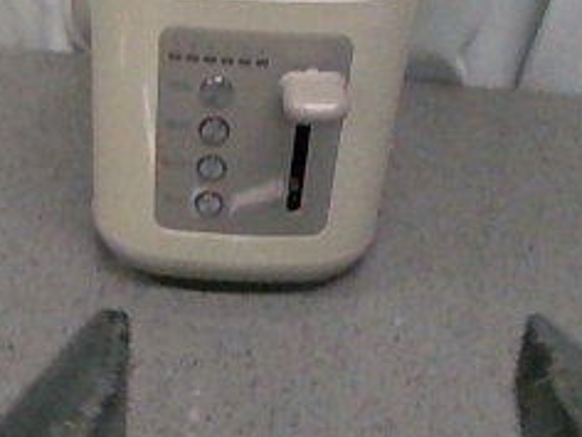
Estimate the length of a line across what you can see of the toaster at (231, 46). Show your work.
Real span ~ 14.3 cm
Opposite edges: (91, 37), (405, 59)
Apparent span = sqrt((405 - 91)**2 + (59 - 37)**2) = 315 px
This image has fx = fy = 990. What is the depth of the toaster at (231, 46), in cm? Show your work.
Depth = focal length * real span / apparent span = 990 * 14.3 / 315 = 44.9 cm
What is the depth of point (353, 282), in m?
0.531
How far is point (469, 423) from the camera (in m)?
0.451
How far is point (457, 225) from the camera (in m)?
0.579
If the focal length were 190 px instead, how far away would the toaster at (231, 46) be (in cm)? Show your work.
Depth = focal length * real span / apparent span = 190 * 14.3 / 315 = 8.6 cm
